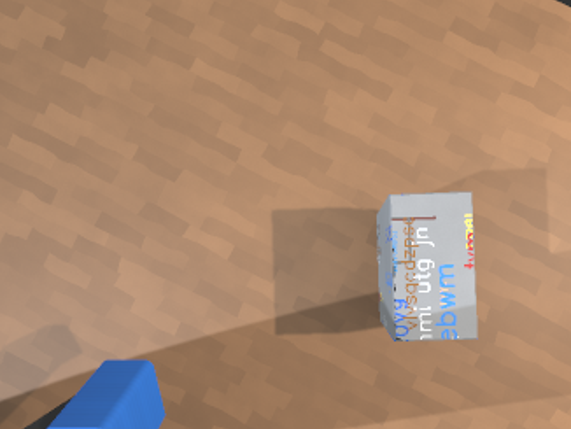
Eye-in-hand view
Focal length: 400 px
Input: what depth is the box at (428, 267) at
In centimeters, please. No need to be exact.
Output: 21 cm or so.
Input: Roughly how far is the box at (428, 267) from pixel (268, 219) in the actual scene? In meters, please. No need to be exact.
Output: Estimated: 0.15 m.
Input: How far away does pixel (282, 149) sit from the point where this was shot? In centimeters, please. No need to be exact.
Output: Roughly 33 cm from the viewpoint.
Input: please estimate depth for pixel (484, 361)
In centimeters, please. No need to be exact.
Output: Its depth is about 28 cm.
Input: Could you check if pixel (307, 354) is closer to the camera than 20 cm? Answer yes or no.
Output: no
